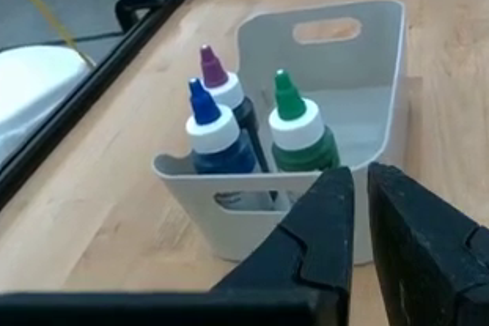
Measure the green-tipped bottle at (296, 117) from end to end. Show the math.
Actual size ≈ 5.4 cm
Edge pixels: (285, 72), (310, 171)
Size in the image = √((310 - 285)² + (171 - 72)²) = 102 px
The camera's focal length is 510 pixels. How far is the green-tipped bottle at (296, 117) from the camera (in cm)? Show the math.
Depth = focal length × actual size / size in the image = 510 × 5.4 / 102 = 27.0 cm
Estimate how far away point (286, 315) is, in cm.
3.6
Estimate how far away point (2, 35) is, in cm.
323.2
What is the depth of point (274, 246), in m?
0.070
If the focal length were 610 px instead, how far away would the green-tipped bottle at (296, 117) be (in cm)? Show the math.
Depth = focal length × actual size / size in the image = 610 × 5.4 / 102 = 32.3 cm
